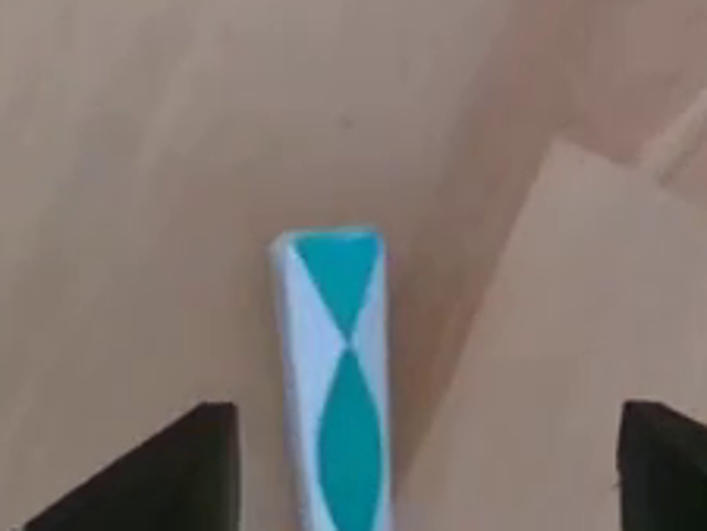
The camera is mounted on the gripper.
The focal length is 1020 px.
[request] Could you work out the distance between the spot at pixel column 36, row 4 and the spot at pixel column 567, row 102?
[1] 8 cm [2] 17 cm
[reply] [1] 8 cm
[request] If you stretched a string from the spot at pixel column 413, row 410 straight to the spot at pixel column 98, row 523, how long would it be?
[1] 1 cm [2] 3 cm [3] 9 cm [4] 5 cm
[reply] [3] 9 cm
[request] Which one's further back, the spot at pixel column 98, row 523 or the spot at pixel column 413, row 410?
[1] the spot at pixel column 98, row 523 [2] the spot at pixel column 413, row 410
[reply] [2] the spot at pixel column 413, row 410
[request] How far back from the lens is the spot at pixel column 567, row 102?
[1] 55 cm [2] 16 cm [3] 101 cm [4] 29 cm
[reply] [2] 16 cm
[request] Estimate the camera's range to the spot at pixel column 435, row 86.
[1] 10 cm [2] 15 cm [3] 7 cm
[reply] [2] 15 cm
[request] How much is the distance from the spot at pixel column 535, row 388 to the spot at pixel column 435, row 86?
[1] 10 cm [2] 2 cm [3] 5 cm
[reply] [3] 5 cm
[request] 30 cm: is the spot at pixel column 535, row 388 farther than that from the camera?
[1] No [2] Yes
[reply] [1] No
